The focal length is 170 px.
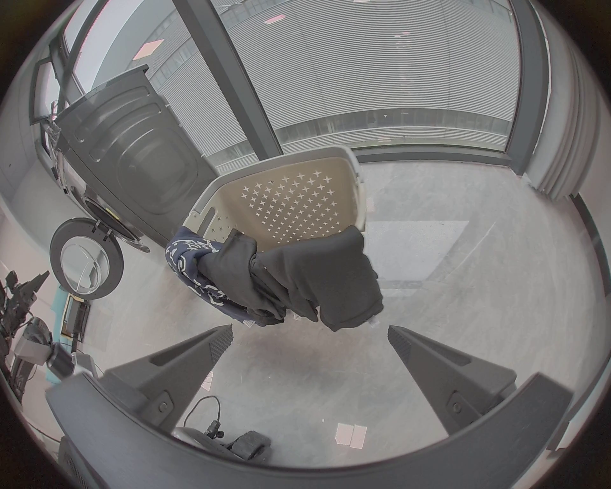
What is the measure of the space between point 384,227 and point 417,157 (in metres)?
0.53

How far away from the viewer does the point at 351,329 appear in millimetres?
423

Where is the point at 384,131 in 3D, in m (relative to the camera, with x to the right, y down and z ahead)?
(0.420, -0.599, 0.728)

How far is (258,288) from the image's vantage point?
253 mm

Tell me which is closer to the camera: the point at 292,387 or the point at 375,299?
the point at 375,299

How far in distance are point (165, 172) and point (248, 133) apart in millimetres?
453

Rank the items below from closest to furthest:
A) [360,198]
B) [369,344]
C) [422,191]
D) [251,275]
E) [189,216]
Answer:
[360,198] < [251,275] < [189,216] < [369,344] < [422,191]

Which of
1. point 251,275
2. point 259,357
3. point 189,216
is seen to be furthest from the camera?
point 259,357

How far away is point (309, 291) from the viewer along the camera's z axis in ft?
0.71

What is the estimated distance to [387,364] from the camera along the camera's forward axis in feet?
1.13

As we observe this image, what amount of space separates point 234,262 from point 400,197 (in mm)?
678

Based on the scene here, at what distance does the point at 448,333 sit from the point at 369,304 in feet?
1.02

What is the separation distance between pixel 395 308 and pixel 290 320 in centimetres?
31.6

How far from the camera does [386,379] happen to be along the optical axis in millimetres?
324

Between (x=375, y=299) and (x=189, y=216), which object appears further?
(x=189, y=216)

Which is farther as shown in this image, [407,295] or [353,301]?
[407,295]

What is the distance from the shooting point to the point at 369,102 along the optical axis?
2.025 ft

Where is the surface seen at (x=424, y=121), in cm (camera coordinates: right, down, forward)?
(61.5, -63.6, 61.5)

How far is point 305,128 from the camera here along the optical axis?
2.596ft

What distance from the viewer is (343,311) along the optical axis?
26.2 centimetres

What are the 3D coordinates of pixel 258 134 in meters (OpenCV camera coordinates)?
(-0.236, -0.546, 0.715)

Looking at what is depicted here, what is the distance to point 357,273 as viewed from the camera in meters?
0.20

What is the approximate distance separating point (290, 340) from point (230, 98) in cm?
99.6
